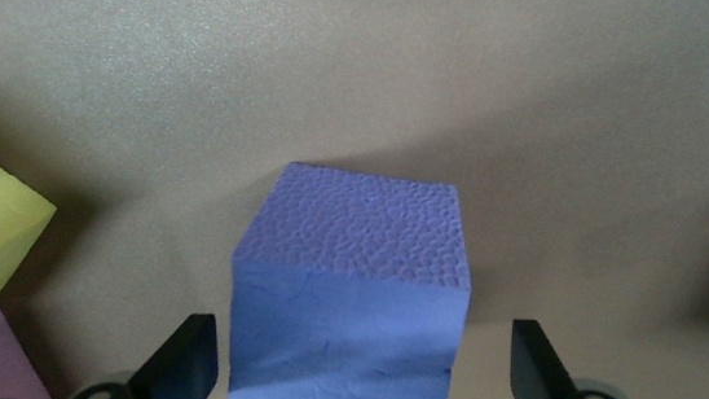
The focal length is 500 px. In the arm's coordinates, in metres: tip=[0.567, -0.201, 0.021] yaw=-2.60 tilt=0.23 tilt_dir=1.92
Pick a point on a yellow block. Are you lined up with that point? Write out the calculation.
Yellow block: at (13, 214)
Going straight down, the gripper lands at: (364, 344)
Offset right in the image ≈ -0.121 m
Offset up in the image ≈ 0.040 m
Image right, in the arm's axes = (cos(yaw), sin(yaw)) = (cos(-2.60), sin(-2.60)) = (-0.857, -0.516)
Image up, in the arm's axes = (-sin(yaw), cos(yaw)) = (0.516, -0.857)
Move = offset right × image right + offset up × image up = -0.121 × (-0.857, -0.516) + 0.040 × (0.516, -0.857) = (0.124, 0.028) m
Goal = tip + move = (0.567, -0.201) + (0.124, 0.028) = (0.691, -0.173) m
Distance to move = √(0.124² + 0.028²) = 0.127 m
Lined up (within 0.02 m)? 0.127 ≥ 0.02, so no
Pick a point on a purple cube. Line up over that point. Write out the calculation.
Purple cube: at (349, 301)
Going straight down, the gripper lands at: (364, 344)
Offset right in the image ≈ 0.001 m
Offset up in the image ≈ 0.039 m
Image right, in the arm's axes = (cos(yaw), sin(yaw)) = (cos(-2.60), sin(-2.60)) = (-0.857, -0.516)
Image up, in the arm's axes = (-sin(yaw), cos(yaw)) = (0.516, -0.857)
Move = offset right × image right + offset up × image up = 0.001 × (-0.857, -0.516) + 0.039 × (0.516, -0.857) = (0.019, -0.034) m
Goal = tip + move = (0.567, -0.201) + (0.019, -0.034) = (0.586, -0.235) m
Distance to move = √(0.019² + (-0.034)²) = 0.039 m
Already lined up (within 0.02 m)? 0.039 ≥ 0.02, so no
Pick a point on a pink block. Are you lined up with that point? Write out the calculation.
Pink block: at (8, 376)
Going straight down, the gripper lands at: (364, 344)
Offset right in the image ≈ -0.150 m
Offset up in the image ≈ -0.036 m
Image right, in the arm's axes = (cos(yaw), sin(yaw)) = (cos(-2.60), sin(-2.60)) = (-0.857, -0.516)
Image up, in the arm's axes = (-sin(yaw), cos(yaw)) = (0.516, -0.857)
Move = offset right × image right + offset up × image up = -0.150 × (-0.857, -0.516) + (-0.036) × (0.516, -0.857) = (0.110, 0.108) m
Goal = tip + move = (0.567, -0.201) + (0.110, 0.108) = (0.677, -0.093) m
Distance to move = √(0.110² + 0.108²) = 0.154 m
Lined up (within 0.02 m)? 0.154 ≥ 0.02, so no
